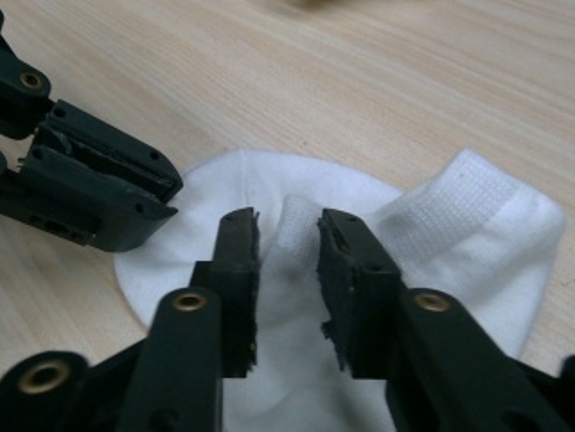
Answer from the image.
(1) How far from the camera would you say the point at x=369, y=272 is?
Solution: ~2.7 inches
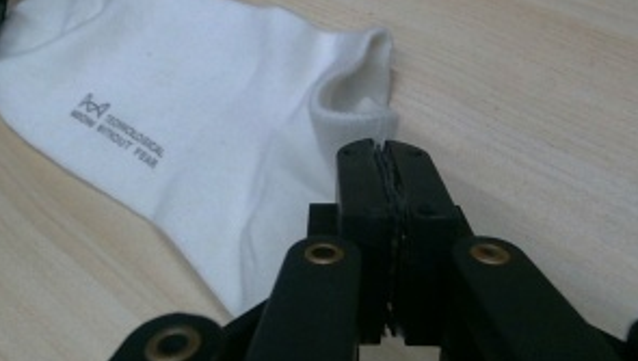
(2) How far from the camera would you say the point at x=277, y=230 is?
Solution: ~4.5 inches
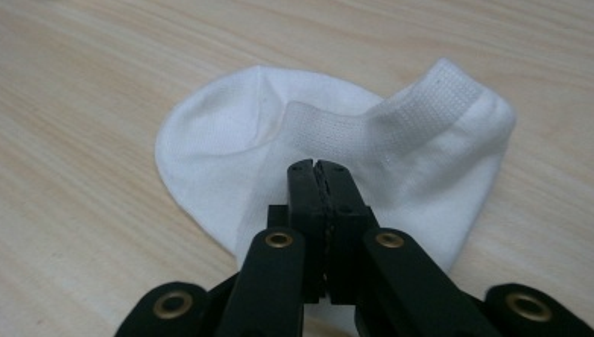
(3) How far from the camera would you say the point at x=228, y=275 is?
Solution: ~4.2 inches
